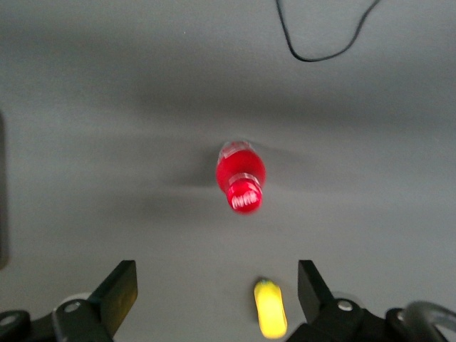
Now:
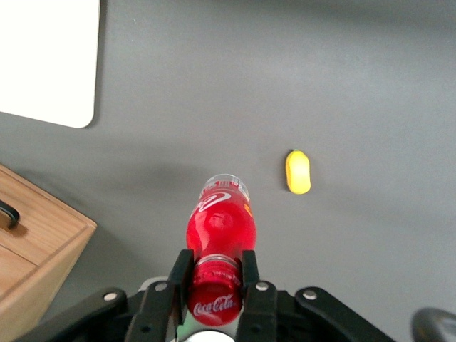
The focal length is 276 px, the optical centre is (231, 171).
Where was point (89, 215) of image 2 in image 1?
out of view
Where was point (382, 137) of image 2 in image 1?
[371, 251]
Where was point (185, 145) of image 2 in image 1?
hidden
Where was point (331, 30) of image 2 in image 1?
[292, 136]
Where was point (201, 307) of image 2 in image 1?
moved
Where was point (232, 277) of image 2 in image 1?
moved
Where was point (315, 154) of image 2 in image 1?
[288, 278]
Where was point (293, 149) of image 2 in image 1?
[262, 278]
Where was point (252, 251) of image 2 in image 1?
on the gripper
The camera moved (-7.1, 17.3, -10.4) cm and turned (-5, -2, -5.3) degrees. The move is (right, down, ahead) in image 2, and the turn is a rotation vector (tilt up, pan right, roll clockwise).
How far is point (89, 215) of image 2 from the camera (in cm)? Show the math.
In image 1: out of view, so can't triangulate
Depth by eye ≈ 60.1 cm
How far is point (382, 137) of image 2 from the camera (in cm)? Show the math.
In image 1: (371, 251)
Lens distortion: small
Without the rotation = (371, 251) rotated by (5, 2, 5.3) degrees = (373, 240)
Disparity in y = 240 - 137 = 103 px
Pixels from centre = 240 - 171 = 69 px
Depth = (focal length * move down - pixels from centre * move ahead) / disparity = (276 * 17.3 - 69 * (-10.4)) / 103 = (4774.8 - (-717.6)) / 103 = 5492.4 / 103 = 53.3 cm
